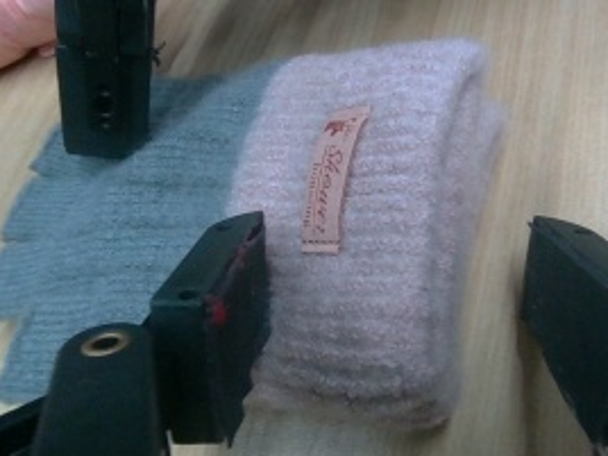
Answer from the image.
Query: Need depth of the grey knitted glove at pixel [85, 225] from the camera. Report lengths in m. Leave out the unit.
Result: 0.154
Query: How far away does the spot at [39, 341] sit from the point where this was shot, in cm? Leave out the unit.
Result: 13.0
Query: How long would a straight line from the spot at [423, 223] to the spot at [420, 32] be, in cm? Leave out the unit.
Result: 8.7
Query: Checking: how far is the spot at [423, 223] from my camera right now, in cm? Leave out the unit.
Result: 9.7
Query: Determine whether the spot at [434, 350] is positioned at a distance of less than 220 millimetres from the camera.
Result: yes
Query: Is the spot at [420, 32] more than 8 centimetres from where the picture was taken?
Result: yes
